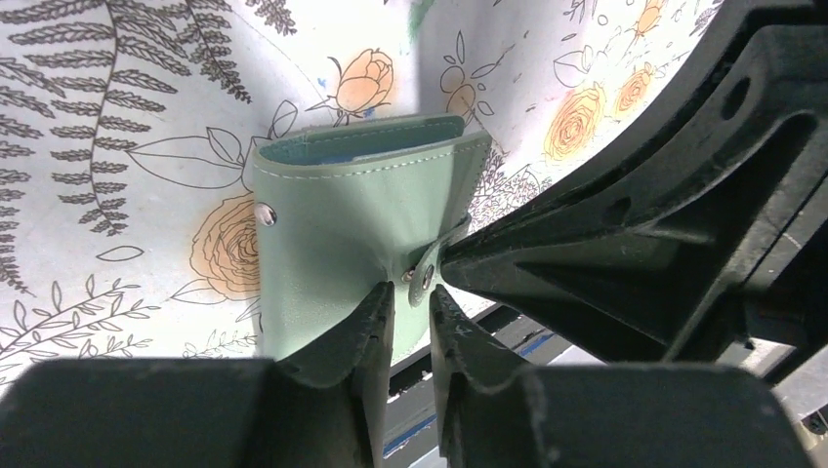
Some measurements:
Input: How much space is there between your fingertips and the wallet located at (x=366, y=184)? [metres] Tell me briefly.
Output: The distance from the fingertips to the wallet located at (x=366, y=184) is 0.050 metres.
